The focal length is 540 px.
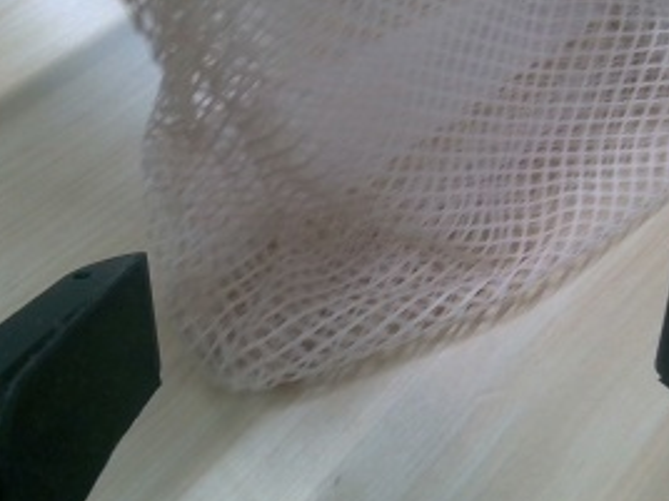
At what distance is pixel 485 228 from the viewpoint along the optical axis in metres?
0.181

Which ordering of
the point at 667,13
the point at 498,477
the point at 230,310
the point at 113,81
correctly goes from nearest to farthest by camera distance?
the point at 498,477, the point at 230,310, the point at 667,13, the point at 113,81

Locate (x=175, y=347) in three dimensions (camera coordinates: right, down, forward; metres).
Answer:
(-0.053, 0.032, 0.183)

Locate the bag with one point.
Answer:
(423, 148)

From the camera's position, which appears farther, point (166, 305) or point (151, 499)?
point (166, 305)

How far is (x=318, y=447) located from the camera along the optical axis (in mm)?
159

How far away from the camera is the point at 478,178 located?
0.191 m

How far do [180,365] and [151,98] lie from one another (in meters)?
0.137

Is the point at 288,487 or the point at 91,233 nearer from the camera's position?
the point at 288,487

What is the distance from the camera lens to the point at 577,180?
187 mm

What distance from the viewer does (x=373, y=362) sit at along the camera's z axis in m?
0.169

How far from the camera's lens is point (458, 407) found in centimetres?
15.8

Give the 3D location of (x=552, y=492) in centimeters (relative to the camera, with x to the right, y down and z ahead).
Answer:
(5.8, 6.4, 14.2)

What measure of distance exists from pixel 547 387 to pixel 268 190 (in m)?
0.111

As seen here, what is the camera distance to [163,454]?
165mm

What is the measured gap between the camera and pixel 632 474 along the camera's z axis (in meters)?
0.141

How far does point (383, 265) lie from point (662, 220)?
0.095 meters

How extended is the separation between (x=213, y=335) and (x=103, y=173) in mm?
101
